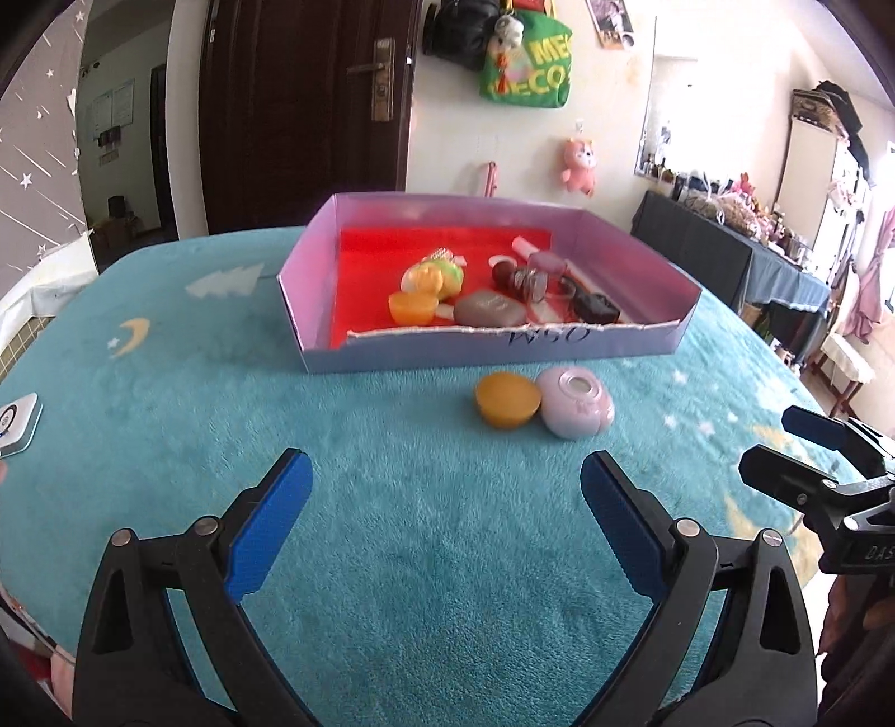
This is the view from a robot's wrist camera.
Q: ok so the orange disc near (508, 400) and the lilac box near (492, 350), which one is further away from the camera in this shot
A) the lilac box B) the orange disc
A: A
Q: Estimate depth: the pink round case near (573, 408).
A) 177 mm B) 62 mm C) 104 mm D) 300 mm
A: A
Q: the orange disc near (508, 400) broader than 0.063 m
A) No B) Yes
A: A
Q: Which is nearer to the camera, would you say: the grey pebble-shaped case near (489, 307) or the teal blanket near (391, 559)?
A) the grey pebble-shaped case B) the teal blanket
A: B
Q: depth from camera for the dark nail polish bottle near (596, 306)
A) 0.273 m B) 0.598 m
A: A
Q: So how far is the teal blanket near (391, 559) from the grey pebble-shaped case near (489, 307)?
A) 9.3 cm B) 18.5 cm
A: B
